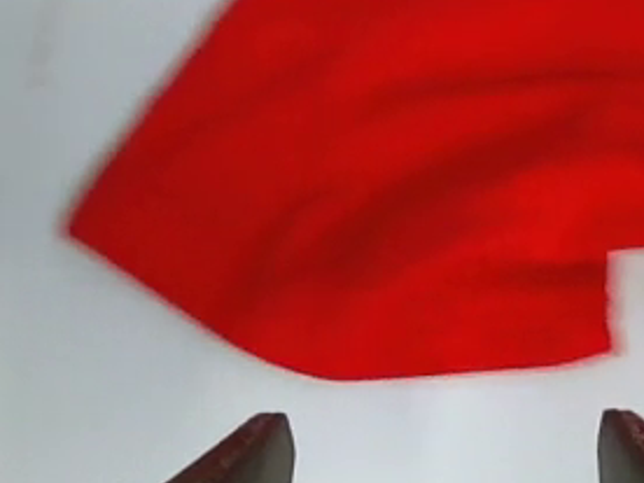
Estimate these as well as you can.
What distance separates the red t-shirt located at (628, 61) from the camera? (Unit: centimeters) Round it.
27 cm
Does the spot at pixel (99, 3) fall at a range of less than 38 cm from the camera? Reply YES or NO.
YES
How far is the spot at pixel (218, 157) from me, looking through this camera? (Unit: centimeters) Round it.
25 cm
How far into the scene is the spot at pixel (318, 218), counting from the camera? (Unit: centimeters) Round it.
25 cm
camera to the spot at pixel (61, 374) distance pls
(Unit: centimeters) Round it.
24 cm
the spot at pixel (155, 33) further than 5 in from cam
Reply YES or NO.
YES
